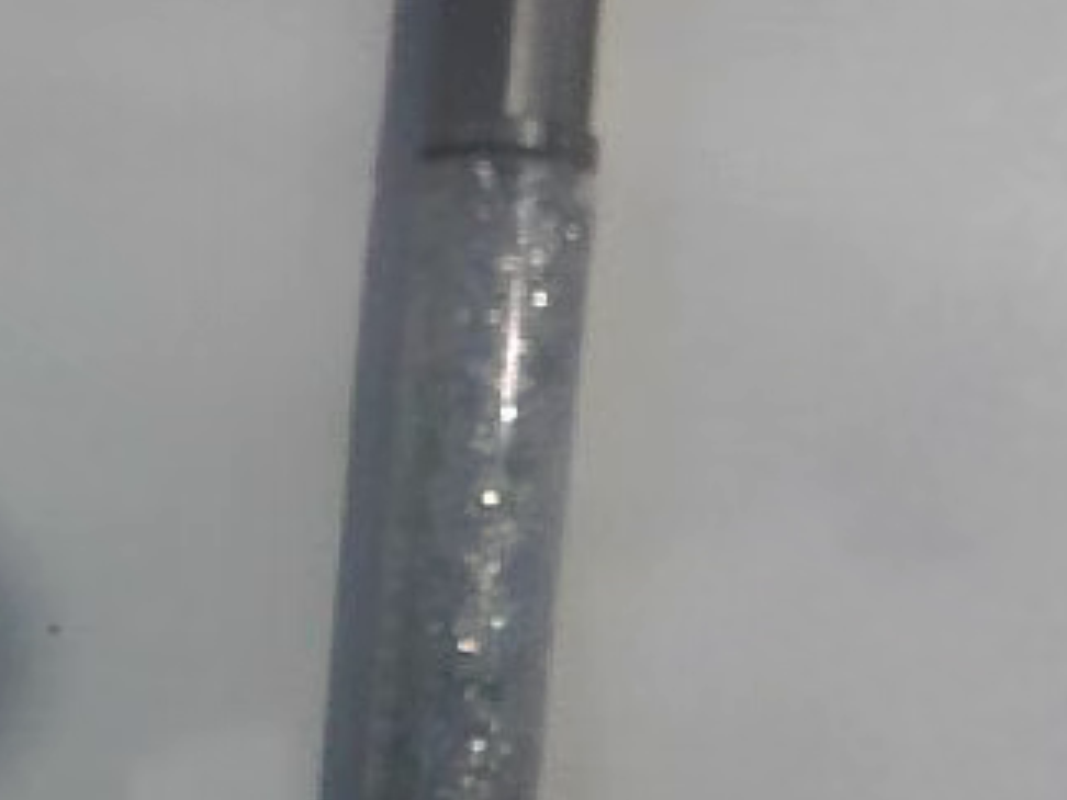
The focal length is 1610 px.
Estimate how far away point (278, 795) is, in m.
0.138
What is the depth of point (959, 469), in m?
0.132
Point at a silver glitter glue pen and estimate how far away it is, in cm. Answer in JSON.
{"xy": [459, 716], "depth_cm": 13.0}
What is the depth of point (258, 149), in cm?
13.5
